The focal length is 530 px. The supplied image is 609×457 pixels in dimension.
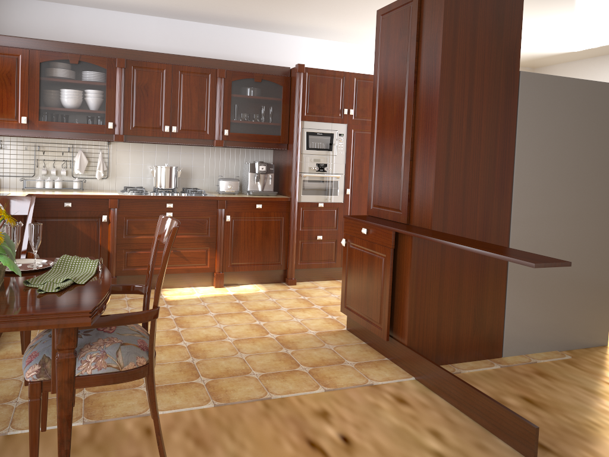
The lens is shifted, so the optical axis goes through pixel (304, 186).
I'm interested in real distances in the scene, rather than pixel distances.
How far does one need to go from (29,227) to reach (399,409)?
1820 millimetres

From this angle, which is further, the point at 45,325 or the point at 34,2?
the point at 34,2

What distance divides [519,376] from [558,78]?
1806mm

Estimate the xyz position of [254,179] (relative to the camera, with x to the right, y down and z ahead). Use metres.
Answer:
(-0.48, -0.07, 4.99)

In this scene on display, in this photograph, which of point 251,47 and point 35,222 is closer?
point 35,222

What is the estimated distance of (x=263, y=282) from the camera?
4.88m

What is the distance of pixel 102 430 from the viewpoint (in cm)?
221

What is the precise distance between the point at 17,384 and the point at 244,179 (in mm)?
2836

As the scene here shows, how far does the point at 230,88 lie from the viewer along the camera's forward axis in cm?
475

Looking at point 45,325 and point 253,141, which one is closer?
point 45,325

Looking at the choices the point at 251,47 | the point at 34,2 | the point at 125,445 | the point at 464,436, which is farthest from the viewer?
the point at 251,47

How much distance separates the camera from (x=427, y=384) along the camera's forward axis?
109 inches

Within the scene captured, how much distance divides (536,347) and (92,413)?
2.62 meters

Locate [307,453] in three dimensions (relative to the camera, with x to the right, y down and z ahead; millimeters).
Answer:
(11, 1066, 2099)

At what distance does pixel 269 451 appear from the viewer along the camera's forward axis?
2099 millimetres

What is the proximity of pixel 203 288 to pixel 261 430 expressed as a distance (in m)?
2.45

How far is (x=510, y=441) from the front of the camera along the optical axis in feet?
7.25

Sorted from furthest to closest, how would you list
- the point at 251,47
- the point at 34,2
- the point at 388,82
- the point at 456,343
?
1. the point at 251,47
2. the point at 34,2
3. the point at 388,82
4. the point at 456,343

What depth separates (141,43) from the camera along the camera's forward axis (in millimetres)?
4881

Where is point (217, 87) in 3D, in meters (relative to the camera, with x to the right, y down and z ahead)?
(-0.78, -0.88, 4.70)

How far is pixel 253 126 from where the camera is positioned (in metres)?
4.86

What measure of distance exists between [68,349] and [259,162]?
3681 millimetres

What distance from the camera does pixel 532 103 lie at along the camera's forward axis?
3.20 metres
